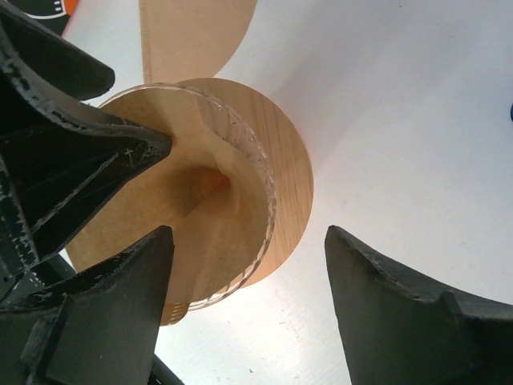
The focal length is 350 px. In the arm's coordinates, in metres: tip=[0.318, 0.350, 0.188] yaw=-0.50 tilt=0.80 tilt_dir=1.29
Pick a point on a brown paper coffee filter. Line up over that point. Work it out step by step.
Brown paper coffee filter: at (201, 194)
Going straight down, the gripper lands at: (249, 231)
Error right in the picture ≈ -0.039 m
Error up in the picture ≈ 0.009 m
Picture right, in the arm's axes = (cos(yaw), sin(yaw)) = (cos(-0.50), sin(-0.50)) = (0.878, -0.479)
Picture up, in the arm's axes = (-sin(yaw), cos(yaw)) = (0.479, 0.878)
Move = error right * picture right + error up * picture up = -0.039 * (0.878, -0.479) + 0.009 * (0.479, 0.878) = (-0.030, 0.027) m
Goal = tip + move = (0.318, 0.350) + (-0.030, 0.027) = (0.288, 0.377) m
Length of the move = sqrt((-0.030)^2 + 0.027^2) = 0.040 m
Lined up before the move (within 0.02 m)? 0.040 >= 0.02, so no
